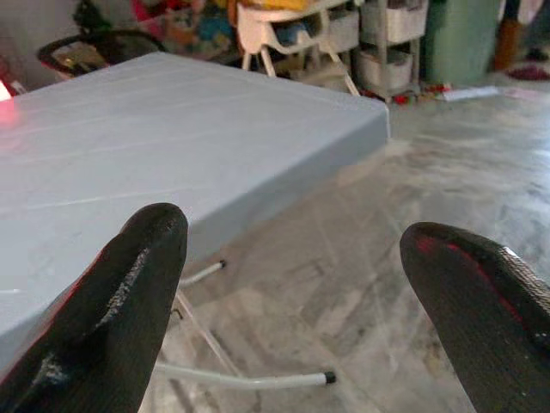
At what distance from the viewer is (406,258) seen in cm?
9.9

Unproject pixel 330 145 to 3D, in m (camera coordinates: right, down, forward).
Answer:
(0.058, -0.065, 0.379)

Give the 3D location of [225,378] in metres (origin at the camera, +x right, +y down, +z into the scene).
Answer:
(-0.111, 0.371, 0.752)

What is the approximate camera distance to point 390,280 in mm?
1075

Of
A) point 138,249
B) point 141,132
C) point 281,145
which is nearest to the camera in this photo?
point 138,249

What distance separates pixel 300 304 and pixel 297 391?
0.255 meters

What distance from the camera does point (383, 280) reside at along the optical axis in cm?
107.9

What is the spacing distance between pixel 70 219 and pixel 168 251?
0.317 metres

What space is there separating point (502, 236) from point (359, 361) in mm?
644

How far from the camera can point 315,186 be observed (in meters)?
0.384

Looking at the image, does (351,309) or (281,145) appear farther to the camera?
(351,309)

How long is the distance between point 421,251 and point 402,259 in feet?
0.042

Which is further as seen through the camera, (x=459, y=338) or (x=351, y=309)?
(x=351, y=309)

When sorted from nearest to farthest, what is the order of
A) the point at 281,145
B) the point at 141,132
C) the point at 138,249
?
the point at 138,249 → the point at 281,145 → the point at 141,132

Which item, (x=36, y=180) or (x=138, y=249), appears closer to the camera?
(x=138, y=249)

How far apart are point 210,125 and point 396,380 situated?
2.505 feet

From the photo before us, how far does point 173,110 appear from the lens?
0.542m

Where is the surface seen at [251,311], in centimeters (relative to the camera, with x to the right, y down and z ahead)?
(-8.0, 32.6, 108.3)

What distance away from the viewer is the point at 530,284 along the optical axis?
0.062 metres

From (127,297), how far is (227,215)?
268mm

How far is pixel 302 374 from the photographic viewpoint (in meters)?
0.903

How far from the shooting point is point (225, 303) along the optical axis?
1124 mm

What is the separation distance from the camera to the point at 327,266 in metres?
1.165
